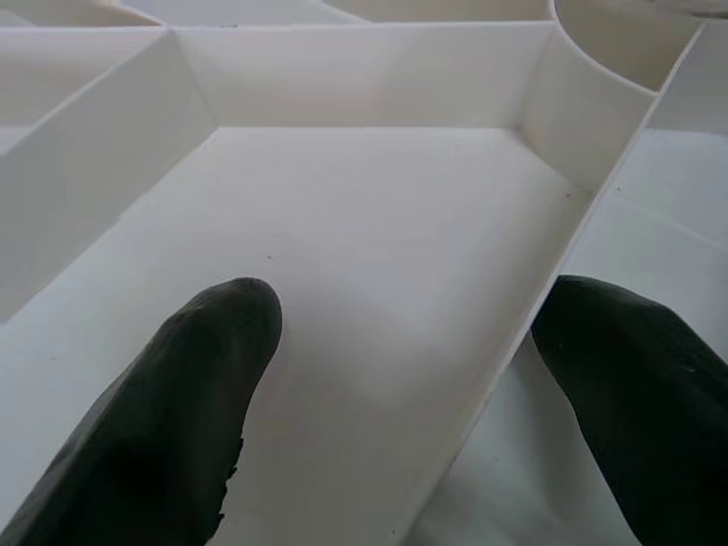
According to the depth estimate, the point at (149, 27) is 0.140 meters from the camera.
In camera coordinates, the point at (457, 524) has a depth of 0.084 meters.
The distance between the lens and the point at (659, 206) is 0.125 meters.
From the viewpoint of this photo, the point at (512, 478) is 0.088 meters away.
